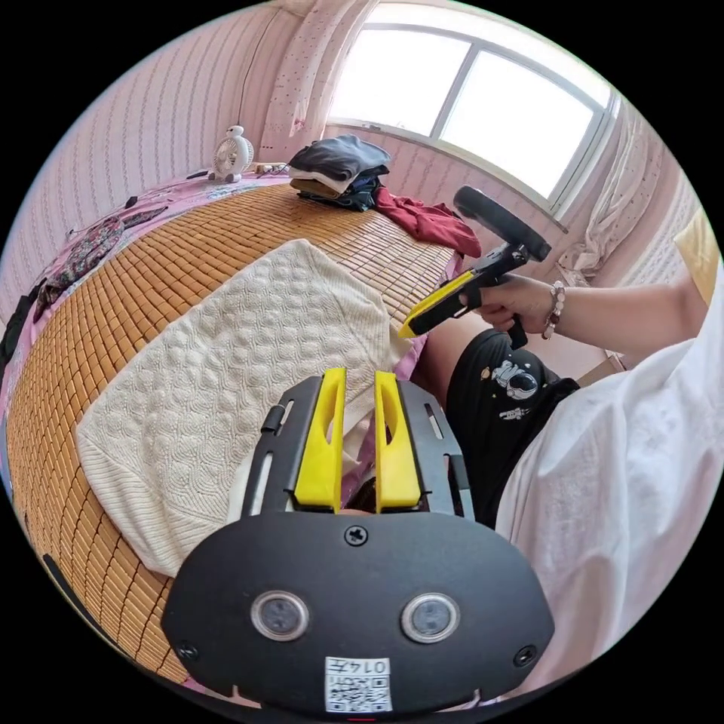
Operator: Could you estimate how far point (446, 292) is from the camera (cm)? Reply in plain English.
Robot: Relative to the camera, point (446, 292) sits at a depth of 21.0 centimeters.
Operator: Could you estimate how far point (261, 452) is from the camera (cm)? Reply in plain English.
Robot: Relative to the camera, point (261, 452) sits at a depth of 7.2 centimeters.
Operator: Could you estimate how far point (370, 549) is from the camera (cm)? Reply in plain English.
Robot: Relative to the camera, point (370, 549) sits at a depth of 4.2 centimeters.
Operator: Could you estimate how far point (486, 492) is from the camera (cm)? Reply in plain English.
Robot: Relative to the camera, point (486, 492) sits at a depth of 18.5 centimeters.
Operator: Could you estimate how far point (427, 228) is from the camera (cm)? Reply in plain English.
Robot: Relative to the camera, point (427, 228) sits at a depth of 52.0 centimeters.
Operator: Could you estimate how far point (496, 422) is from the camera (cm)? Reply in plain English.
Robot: Relative to the camera, point (496, 422) sits at a depth of 21.2 centimeters.
